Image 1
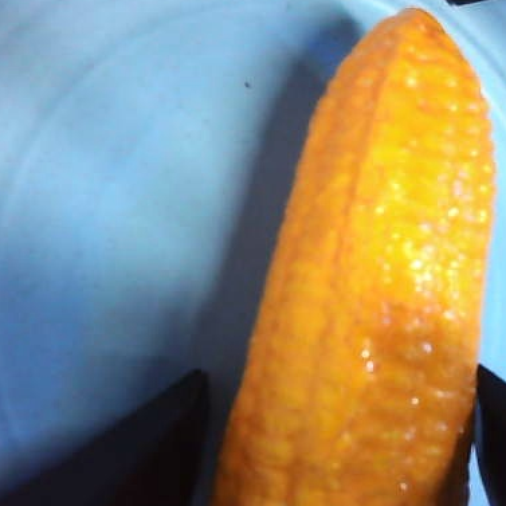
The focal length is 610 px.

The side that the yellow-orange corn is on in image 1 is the right.
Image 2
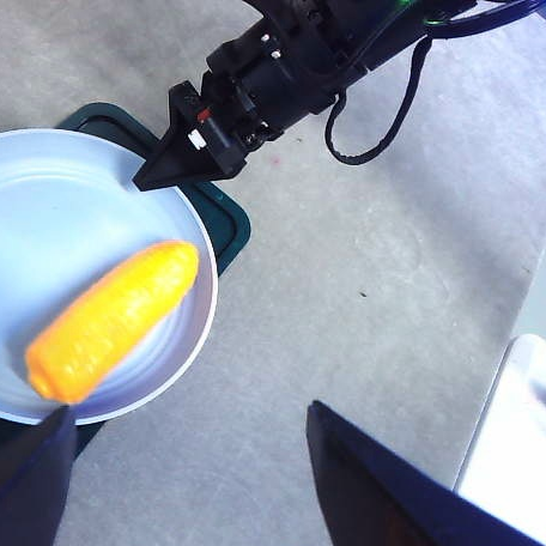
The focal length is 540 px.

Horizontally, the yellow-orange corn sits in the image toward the left.
